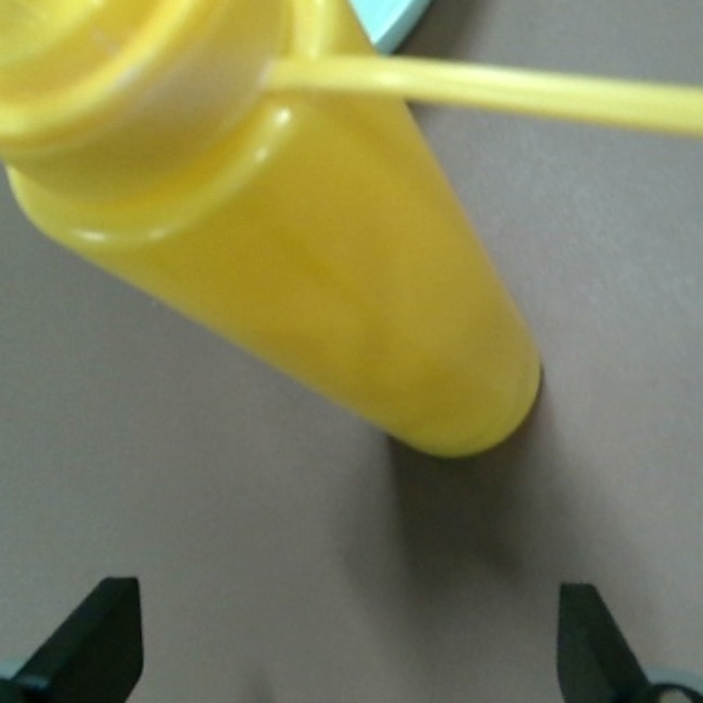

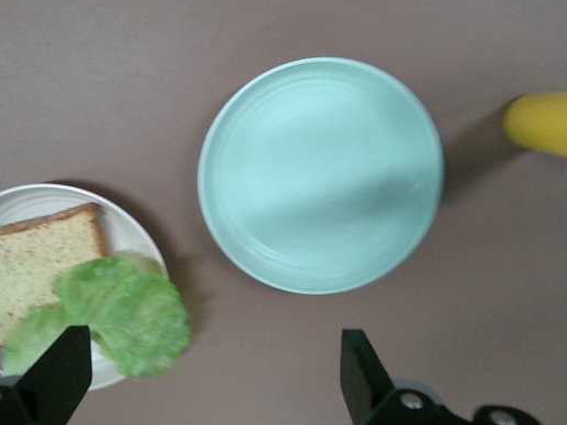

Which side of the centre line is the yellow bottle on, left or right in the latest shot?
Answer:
Right.
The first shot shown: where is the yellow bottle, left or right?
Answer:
Left.
